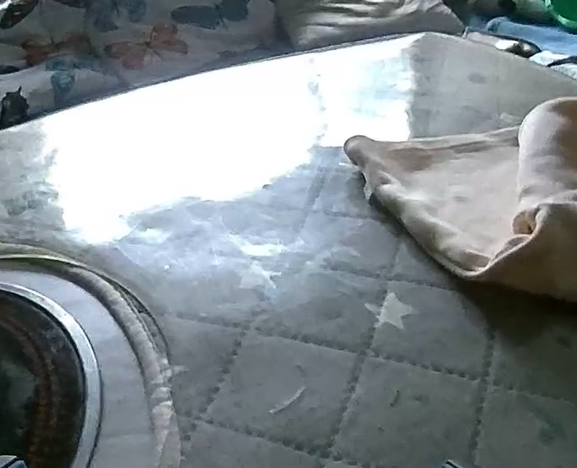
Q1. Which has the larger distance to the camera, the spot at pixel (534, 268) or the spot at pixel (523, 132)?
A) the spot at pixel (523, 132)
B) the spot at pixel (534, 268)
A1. A

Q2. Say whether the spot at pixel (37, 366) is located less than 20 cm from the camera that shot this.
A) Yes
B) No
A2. B

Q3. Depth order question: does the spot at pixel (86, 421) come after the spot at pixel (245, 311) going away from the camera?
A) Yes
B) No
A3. B

